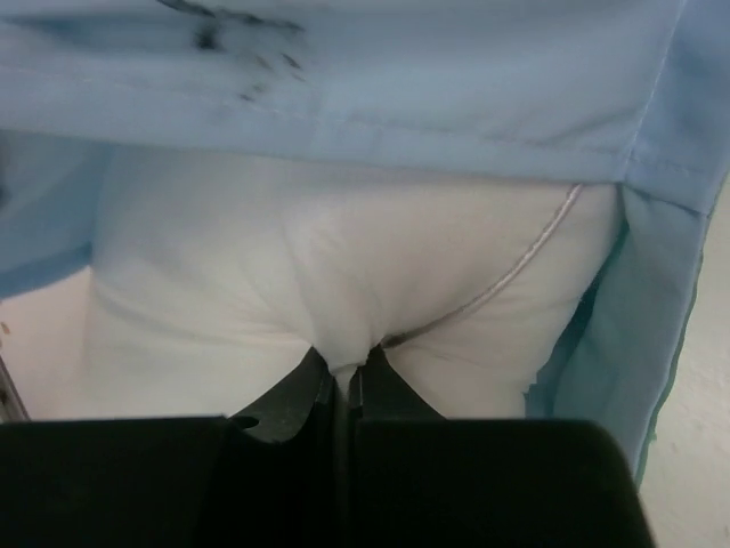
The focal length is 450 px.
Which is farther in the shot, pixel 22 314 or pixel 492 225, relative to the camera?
pixel 22 314

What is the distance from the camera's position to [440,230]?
140mm

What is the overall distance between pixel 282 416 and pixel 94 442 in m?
0.046

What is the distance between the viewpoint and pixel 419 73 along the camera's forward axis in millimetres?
128

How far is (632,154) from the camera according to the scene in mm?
147

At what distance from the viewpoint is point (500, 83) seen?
0.130 meters

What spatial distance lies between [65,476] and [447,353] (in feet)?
0.421

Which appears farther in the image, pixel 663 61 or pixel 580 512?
pixel 663 61

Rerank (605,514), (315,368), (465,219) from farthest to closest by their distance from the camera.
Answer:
(465,219) > (315,368) > (605,514)

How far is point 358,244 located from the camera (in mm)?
138

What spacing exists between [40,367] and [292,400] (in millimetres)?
578

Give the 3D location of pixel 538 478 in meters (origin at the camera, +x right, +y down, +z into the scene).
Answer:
(0.012, 0.014, 0.030)

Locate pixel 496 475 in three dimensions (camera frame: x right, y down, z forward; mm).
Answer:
(9, 13, 30)

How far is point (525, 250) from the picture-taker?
14.6 centimetres

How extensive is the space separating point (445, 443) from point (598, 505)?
0.034 ft

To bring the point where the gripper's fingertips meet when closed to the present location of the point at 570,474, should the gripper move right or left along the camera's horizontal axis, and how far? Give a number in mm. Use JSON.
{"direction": "right", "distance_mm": 19}

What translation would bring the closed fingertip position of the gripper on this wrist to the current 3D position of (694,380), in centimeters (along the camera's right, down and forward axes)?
(17.5, 3.5, 8.2)

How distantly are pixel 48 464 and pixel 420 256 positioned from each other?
118 millimetres

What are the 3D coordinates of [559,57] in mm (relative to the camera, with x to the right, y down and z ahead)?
(57, -65, 132)

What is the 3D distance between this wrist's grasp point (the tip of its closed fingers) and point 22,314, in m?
0.617

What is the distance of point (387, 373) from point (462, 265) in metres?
0.056

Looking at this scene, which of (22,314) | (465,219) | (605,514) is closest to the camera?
(605,514)

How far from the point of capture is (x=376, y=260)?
0.456 ft

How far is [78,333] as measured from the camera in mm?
505

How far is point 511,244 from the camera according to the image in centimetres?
14.5

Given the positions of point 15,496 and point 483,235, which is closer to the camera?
point 15,496

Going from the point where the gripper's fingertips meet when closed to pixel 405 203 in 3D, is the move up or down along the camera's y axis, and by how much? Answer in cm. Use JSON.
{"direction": "up", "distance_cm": 4.2}
